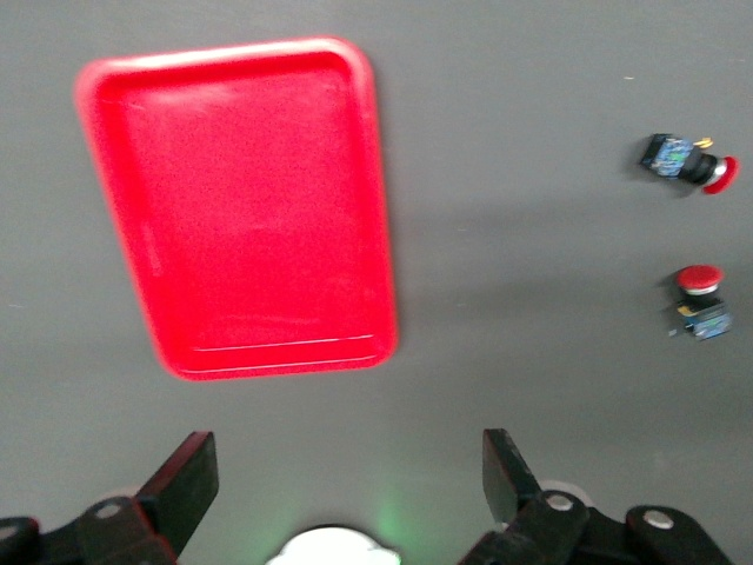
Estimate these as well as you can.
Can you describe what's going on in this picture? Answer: A shallow red tray sits empty on a plain grey surface, with two small push-button switches lying to its right. The dark fingers of a gripper reach in from the bottom corners, and a bright white rounded shape glows between them at the lower edge.
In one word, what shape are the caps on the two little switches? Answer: Round
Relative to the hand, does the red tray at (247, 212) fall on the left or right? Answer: Left
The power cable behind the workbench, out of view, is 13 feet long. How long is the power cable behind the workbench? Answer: The power cable behind the workbench is 13 feet long.
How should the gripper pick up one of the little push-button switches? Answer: Grip it gently by the sides of its body, without pressing the button or pulling on the metal contacts.
